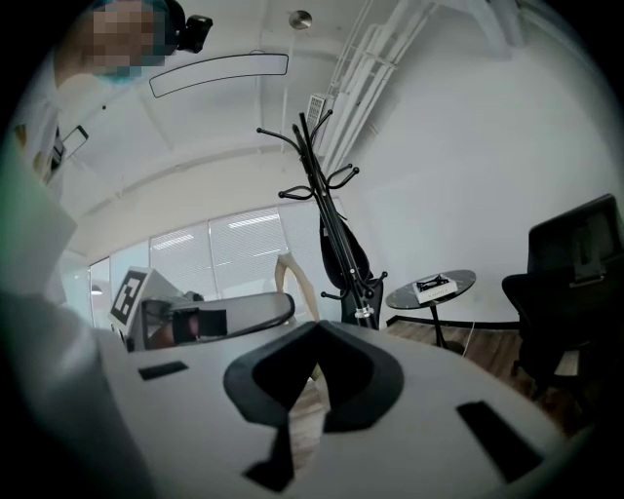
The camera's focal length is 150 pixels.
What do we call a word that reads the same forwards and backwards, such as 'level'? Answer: A word that reads the same in both directions is called a palindrome.
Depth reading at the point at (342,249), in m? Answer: Looks like 0.40 m.
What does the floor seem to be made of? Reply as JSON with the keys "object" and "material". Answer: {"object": "floor", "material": "wood or wood-look planks"}
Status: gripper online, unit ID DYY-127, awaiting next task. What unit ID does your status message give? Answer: It's DYY-127.
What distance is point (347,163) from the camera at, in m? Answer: It's about 2.41 m away.
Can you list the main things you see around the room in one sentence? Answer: I can see a coat stand, a small round table with a box on it, an office chair, windows with blinds, a ceiling light and a partly visible person.
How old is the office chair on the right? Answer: I can't tell the chair's age from a photo.
